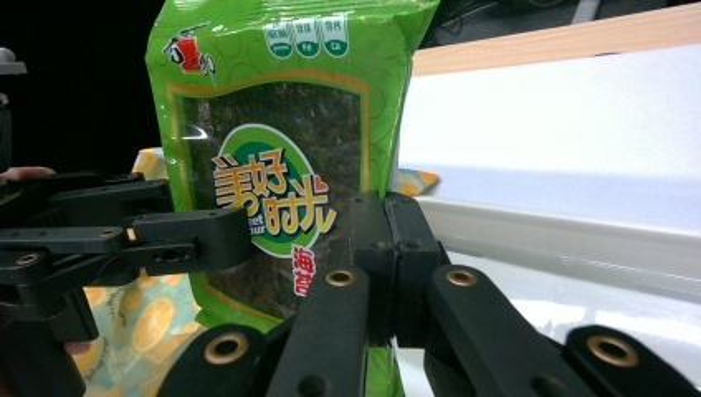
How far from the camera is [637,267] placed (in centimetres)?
18.5

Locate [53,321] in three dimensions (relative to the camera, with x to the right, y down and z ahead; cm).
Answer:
(-13.0, 5.4, 15.6)

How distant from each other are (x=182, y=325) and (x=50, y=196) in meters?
0.185

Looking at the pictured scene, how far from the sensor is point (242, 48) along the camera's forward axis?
0.105 m

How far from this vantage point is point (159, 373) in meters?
0.296

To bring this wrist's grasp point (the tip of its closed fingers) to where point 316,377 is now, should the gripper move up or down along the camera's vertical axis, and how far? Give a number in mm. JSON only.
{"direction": "down", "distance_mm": 17}

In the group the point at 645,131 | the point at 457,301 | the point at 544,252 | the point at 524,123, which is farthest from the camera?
the point at 524,123

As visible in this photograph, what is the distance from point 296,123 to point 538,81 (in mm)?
292

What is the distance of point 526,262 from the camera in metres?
0.218

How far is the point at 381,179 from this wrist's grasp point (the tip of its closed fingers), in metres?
0.015

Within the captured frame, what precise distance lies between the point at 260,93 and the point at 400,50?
4.5 cm

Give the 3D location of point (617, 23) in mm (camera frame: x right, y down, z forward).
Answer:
(257, -167, 343)

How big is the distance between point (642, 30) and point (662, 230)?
253mm

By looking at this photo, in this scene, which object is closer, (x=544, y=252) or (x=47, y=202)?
(x=47, y=202)

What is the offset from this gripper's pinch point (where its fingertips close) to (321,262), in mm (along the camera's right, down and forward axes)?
(-18, 14, 3)

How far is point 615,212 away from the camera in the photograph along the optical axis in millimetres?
219

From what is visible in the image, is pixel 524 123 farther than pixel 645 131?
Yes

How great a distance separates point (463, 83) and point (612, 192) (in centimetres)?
18.9

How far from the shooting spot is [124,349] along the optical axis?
325 millimetres

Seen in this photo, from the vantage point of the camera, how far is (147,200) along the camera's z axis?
174 mm

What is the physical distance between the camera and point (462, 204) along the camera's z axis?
229 mm

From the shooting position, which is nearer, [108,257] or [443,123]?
[108,257]

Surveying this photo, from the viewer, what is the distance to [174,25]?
0.402 ft

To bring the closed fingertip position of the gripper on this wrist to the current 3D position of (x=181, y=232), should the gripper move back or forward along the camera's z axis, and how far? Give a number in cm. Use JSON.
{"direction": "forward", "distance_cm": 2.0}

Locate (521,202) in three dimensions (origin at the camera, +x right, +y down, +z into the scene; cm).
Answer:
(12.0, 0.3, 25.1)

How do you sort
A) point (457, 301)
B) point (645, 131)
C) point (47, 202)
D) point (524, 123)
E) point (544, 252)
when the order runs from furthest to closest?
point (524, 123), point (645, 131), point (544, 252), point (47, 202), point (457, 301)
